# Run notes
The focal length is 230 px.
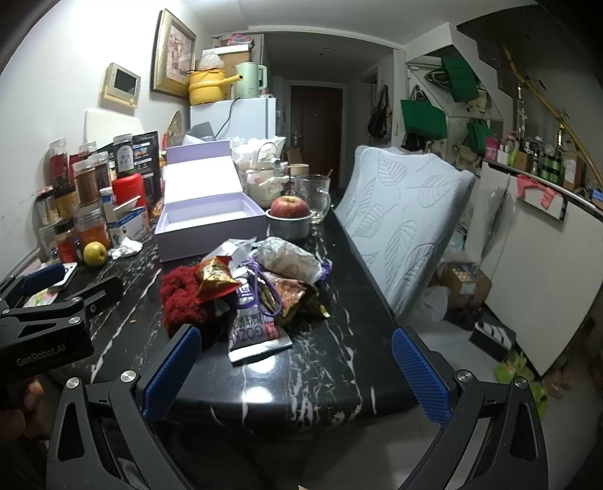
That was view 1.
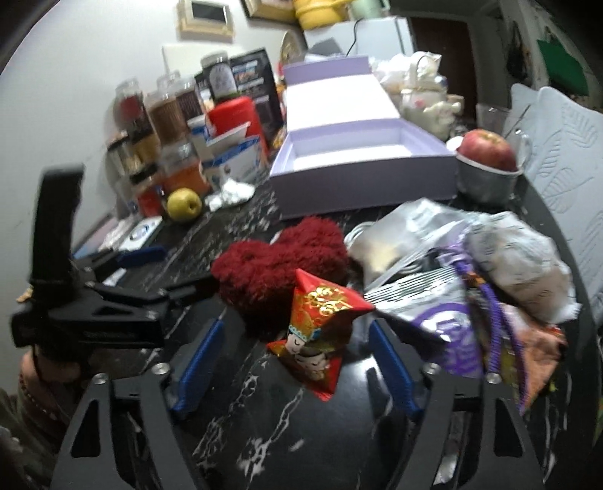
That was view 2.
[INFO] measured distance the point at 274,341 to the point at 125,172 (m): 0.47
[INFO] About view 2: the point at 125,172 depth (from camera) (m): 0.37
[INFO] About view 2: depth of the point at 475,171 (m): 0.18
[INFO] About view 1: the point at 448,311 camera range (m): 1.28
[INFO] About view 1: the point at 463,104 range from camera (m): 1.53
